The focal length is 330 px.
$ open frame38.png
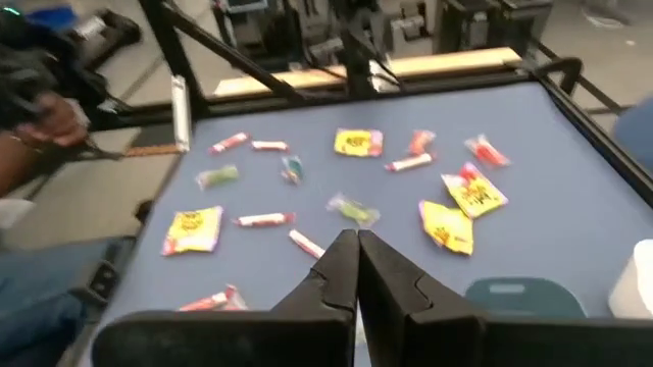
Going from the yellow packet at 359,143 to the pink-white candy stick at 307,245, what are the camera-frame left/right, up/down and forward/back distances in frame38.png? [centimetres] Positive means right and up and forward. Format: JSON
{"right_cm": -8, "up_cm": -16, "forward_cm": -15}
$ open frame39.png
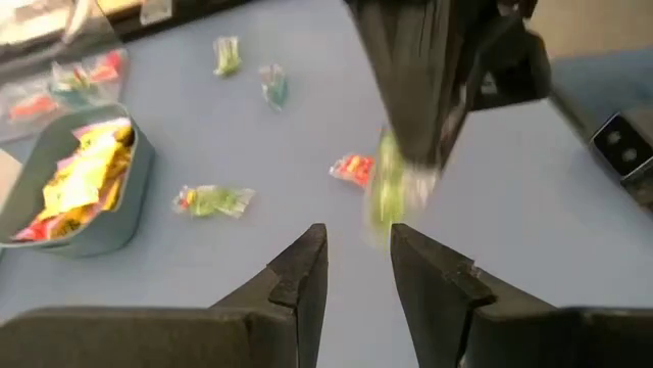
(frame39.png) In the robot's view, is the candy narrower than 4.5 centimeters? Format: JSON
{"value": true}
